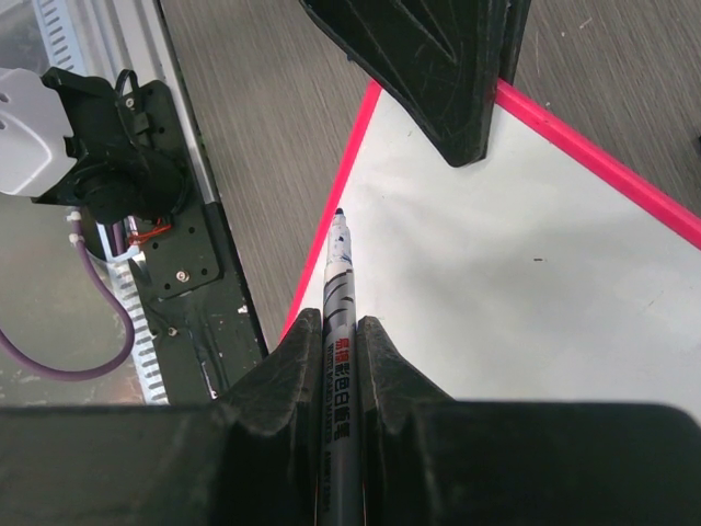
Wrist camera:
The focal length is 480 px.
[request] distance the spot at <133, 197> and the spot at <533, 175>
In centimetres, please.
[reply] They're about 29.9cm apart.
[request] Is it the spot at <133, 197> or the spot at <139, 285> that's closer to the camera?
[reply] The spot at <133, 197>, by the look of it.
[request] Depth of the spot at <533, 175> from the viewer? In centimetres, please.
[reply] Roughly 15.7cm from the viewpoint.
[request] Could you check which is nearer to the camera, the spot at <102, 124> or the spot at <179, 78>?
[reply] The spot at <102, 124> is closest.
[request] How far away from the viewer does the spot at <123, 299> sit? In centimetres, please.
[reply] Somewhere near 45.4cm.
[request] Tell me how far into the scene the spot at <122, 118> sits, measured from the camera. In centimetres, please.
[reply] It's roughly 33.8cm from the lens.
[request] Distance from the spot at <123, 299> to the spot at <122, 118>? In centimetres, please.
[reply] Straight line: 18.9cm.
